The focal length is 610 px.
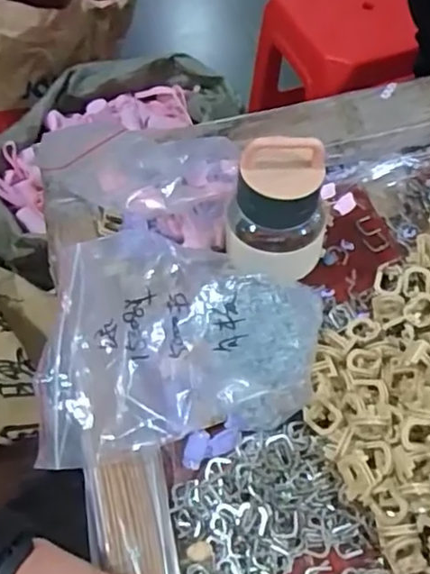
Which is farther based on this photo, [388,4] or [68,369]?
[388,4]

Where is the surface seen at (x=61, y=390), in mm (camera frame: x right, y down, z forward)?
(-106, 71, 431)

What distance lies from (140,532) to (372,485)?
0.487 ft

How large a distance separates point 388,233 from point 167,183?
0.205m

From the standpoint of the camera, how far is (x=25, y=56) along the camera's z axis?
1.027 m

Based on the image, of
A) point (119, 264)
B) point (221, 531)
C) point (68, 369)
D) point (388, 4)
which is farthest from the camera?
point (388, 4)

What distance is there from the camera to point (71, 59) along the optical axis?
1094 millimetres

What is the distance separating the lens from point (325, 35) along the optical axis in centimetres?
114.4

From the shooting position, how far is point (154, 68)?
1.008 m

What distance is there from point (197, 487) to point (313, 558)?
8.5 cm

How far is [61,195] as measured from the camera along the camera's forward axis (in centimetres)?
54.4

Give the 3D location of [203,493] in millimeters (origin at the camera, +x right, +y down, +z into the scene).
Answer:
(-7, 134, 406)

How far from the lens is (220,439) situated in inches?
16.94

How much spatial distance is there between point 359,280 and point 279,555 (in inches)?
8.77

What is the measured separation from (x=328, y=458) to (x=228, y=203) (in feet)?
0.685

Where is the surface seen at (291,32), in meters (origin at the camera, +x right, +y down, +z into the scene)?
(0.149, -0.495, 1.175)

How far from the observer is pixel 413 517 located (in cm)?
38.2

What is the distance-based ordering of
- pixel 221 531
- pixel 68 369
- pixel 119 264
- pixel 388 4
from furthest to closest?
pixel 388 4
pixel 119 264
pixel 68 369
pixel 221 531

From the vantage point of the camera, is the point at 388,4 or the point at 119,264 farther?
the point at 388,4

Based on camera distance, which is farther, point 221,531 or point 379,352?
point 379,352

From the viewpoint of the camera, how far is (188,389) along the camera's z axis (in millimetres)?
414

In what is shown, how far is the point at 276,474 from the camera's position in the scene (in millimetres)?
405

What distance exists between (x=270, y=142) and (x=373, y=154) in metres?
0.187
